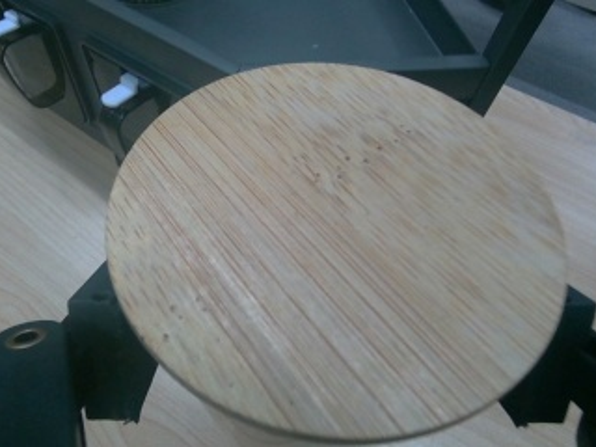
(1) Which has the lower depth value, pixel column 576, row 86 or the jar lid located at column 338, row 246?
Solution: jar lid located at column 338, row 246
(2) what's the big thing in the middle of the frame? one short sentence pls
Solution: It's a round wooden disc with a striped grain, like a bamboo lid.
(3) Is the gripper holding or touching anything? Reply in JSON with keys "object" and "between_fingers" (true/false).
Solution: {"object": "round wooden lid", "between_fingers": true}
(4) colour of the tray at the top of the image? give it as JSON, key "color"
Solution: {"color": "dark grey"}
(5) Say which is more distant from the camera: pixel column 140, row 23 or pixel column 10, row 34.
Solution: pixel column 10, row 34
